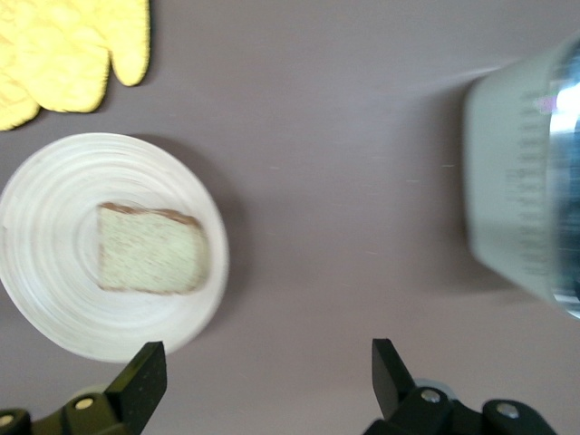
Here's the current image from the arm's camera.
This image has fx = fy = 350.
[request] Nudging the toaster sideways with fingers on its left side in the camera's view: toward the gripper or away from the gripper?
Options: away from the gripper | toward the gripper
[reply] away from the gripper
[request] If the centre marker had to be moved to sit on the toaster, should the marker go left or right?
Options: left | right
[reply] right
